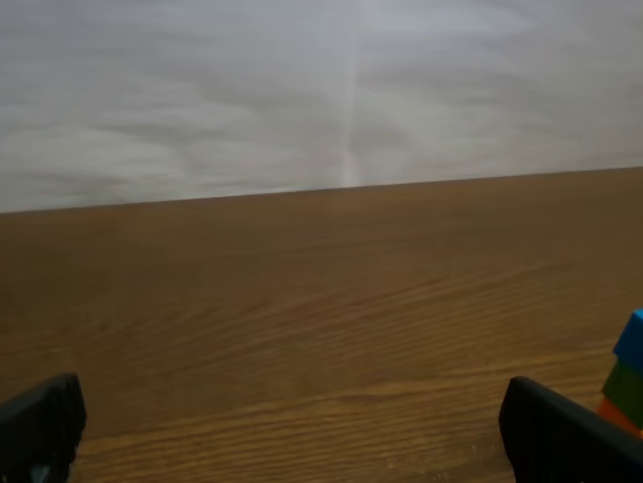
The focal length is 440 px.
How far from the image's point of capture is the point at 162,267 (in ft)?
1.511

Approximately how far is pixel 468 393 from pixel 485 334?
0.079 metres

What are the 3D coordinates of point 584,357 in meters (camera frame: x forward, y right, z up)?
(0.378, 0.219, -0.097)

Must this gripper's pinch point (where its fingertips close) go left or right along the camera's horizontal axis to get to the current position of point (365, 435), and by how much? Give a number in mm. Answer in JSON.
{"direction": "right", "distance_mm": 37}

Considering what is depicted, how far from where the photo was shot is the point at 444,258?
0.515 m

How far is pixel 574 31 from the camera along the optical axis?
684 millimetres

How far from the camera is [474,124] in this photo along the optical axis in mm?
711

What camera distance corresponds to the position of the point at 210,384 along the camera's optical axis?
12.77 inches

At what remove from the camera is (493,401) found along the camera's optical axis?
33.0 cm

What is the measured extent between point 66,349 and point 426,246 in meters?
0.398

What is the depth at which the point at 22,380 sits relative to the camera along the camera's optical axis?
1.018 ft

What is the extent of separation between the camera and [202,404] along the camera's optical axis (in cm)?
30.7

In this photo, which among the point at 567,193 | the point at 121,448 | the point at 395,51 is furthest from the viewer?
the point at 567,193

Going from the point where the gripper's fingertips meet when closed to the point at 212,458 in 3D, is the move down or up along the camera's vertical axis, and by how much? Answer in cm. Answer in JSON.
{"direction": "down", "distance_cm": 10.2}

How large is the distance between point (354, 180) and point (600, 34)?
0.438 m

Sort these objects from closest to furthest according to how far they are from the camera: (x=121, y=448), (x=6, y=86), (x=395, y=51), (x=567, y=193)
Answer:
1. (x=121, y=448)
2. (x=6, y=86)
3. (x=395, y=51)
4. (x=567, y=193)

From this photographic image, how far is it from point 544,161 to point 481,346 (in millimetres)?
531

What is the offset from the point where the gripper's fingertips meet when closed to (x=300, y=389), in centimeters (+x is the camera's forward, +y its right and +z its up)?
(23.0, -0.8, -7.5)

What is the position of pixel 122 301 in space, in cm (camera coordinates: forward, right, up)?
(40.3, -19.2, -5.7)

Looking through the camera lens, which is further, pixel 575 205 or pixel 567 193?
pixel 567 193

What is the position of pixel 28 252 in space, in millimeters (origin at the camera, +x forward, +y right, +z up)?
(468, -334, -13)

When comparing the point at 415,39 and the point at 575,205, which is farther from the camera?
the point at 575,205

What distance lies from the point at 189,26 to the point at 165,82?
7.5 centimetres

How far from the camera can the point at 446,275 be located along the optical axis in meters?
0.483

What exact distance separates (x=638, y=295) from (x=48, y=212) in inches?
27.79

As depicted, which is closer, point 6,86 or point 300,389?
point 300,389

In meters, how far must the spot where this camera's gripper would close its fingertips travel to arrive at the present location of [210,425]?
0.226
